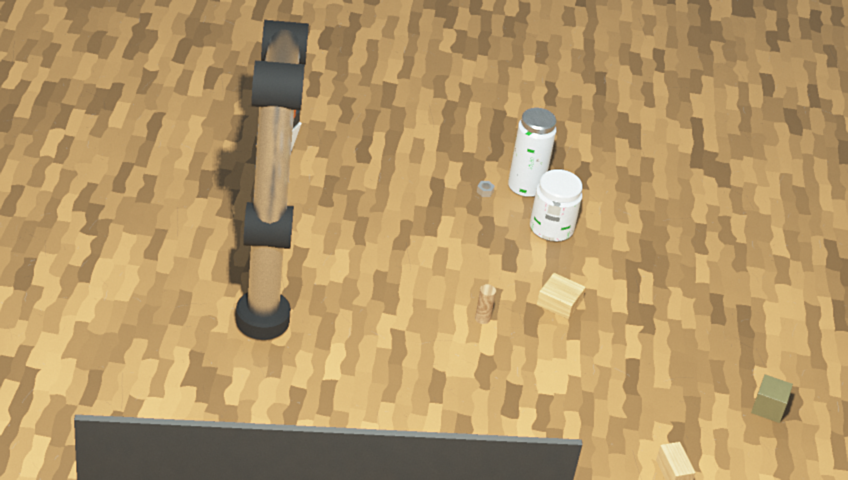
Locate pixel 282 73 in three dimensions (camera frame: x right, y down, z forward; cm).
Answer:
(-19.3, -22.7, 228.9)

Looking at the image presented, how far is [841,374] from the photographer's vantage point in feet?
8.635

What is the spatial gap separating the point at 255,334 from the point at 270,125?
14.63 inches

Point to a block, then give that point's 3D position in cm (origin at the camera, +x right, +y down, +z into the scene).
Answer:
[561,296], at (21.7, 8.9, 264.9)

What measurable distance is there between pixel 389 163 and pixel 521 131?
0.822ft

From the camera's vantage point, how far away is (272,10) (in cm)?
319.6

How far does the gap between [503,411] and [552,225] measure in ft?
1.303

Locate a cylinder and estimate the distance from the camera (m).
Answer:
[485, 304], 2.599 m

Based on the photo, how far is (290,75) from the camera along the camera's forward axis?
228.9 cm

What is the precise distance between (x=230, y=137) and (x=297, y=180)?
15.7cm

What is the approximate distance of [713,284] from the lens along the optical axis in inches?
108.48

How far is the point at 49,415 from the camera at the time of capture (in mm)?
2393

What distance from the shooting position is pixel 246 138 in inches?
114.30

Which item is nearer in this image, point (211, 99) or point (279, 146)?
point (279, 146)

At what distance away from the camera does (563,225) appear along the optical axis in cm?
276.3

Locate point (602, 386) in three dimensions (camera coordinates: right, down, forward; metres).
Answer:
(0.272, 0.223, 2.556)

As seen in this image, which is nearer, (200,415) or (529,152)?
(200,415)

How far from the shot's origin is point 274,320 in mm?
2534

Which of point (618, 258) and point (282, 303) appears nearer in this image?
point (282, 303)
